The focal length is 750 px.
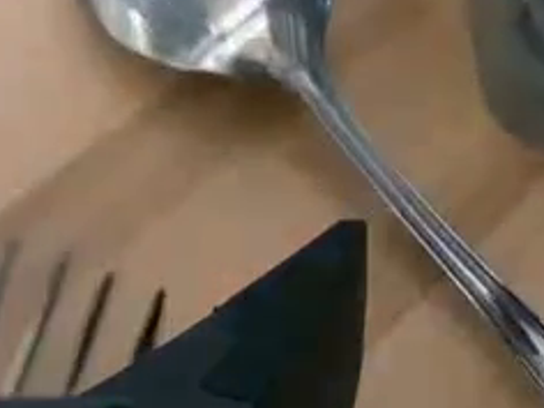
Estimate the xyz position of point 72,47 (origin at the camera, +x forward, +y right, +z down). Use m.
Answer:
(0.128, -0.032, -0.026)

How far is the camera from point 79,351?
11.4 cm

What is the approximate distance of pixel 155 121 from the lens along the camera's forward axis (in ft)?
0.410

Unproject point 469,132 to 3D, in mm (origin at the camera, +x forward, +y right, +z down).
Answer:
(128, 35, -13)

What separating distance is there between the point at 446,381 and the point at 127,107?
0.067 meters

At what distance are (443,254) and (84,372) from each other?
5.5 cm

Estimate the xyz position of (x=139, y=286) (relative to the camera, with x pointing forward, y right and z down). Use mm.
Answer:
(117, -19, 12)

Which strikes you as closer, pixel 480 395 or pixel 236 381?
pixel 236 381

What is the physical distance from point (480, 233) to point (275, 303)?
0.184 ft

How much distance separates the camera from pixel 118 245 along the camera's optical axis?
0.119 metres

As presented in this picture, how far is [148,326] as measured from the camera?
11.5 cm

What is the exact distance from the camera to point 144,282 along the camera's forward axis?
11.7cm

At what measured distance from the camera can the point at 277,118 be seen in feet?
0.415

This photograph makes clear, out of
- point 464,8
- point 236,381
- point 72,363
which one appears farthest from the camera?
point 464,8

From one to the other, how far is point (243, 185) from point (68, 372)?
37 millimetres

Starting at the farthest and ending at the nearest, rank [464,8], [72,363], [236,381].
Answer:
[464,8], [72,363], [236,381]

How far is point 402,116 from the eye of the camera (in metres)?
0.128

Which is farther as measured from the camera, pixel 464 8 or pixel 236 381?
pixel 464 8

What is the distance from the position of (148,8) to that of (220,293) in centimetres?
4.7

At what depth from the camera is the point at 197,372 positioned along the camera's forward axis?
6.6 cm

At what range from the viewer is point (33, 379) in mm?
112

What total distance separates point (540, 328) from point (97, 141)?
0.076m

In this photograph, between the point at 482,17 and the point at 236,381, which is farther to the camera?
the point at 482,17
